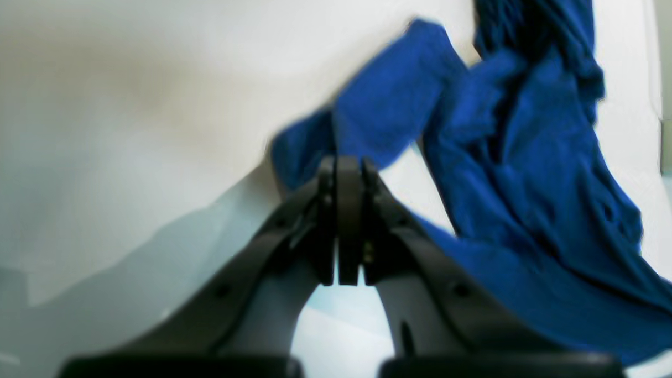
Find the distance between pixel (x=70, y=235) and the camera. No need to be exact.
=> Around 16 cm
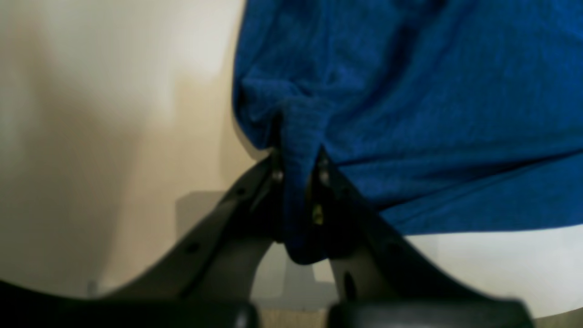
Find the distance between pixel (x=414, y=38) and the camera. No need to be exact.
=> Around 12 cm
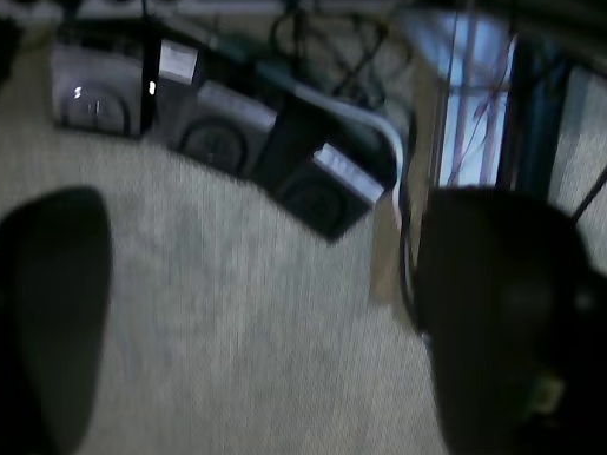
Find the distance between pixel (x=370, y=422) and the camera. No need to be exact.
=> Around 37 cm
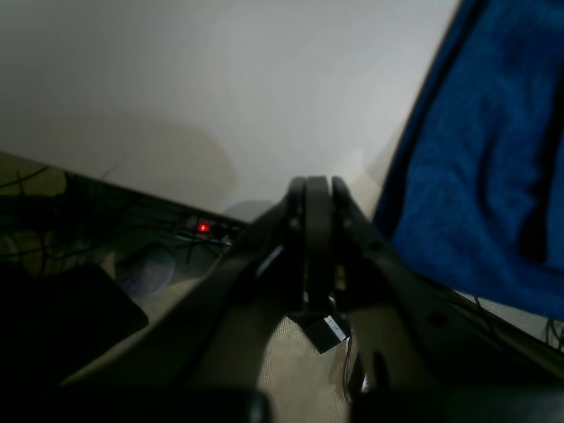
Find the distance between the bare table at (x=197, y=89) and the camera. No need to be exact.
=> Around 15 cm
